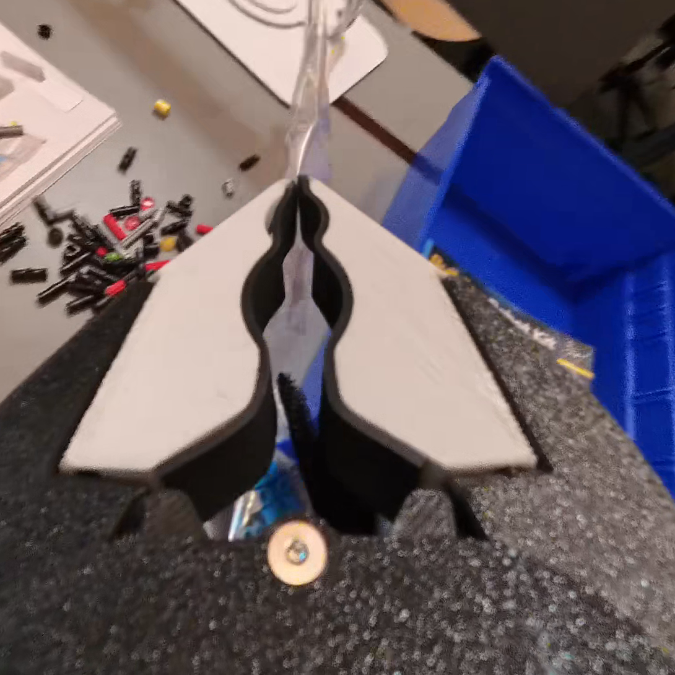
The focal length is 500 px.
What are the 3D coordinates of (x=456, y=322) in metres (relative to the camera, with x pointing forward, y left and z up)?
(0.088, -0.020, 0.004)

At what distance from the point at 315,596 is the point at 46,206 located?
255 millimetres

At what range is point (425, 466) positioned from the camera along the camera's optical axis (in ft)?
0.228

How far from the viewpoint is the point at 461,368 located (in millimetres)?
81

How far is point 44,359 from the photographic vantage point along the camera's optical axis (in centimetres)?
22.8

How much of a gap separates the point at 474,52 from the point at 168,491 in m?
2.122

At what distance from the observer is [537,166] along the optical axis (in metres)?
0.385

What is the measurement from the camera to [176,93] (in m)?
0.305

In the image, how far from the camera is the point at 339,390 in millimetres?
77

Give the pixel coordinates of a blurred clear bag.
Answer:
(304, 148)

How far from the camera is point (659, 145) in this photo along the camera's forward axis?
0.498m

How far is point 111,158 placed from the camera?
0.269 metres

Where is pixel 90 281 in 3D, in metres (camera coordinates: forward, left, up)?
(0.243, 0.125, 0.030)
